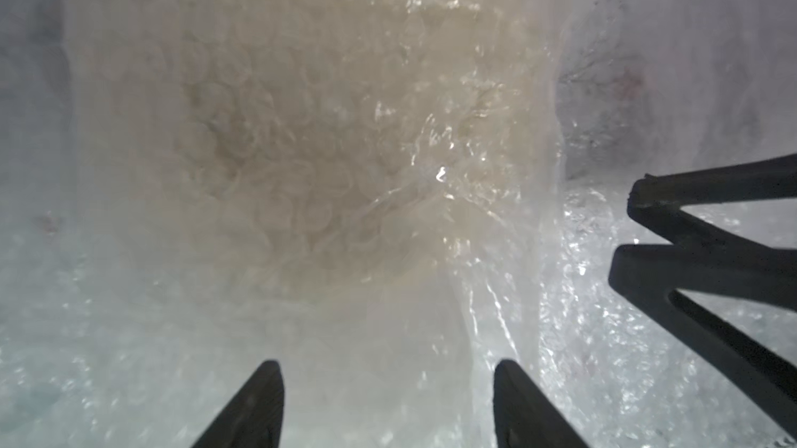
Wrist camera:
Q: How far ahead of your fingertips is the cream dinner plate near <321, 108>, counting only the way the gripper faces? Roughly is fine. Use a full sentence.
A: Looking down the gripper's axis, the fingertips are behind the cream dinner plate near <321, 108> by 55 millimeters.
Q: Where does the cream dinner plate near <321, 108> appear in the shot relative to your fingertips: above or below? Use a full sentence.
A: In the shot, the cream dinner plate near <321, 108> is above the fingertips.
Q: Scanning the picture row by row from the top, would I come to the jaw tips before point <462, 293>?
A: No.
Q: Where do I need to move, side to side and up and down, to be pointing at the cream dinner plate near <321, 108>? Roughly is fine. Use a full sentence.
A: The alignment correction needed for the cream dinner plate near <321, 108> in the end effector's frame is 26 millimeters to the left and 53 millimeters up.
